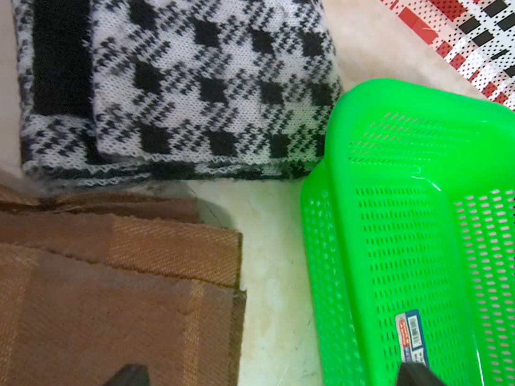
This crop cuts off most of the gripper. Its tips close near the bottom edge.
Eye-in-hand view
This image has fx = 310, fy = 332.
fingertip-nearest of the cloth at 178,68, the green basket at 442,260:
cloth
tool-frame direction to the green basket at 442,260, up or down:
down
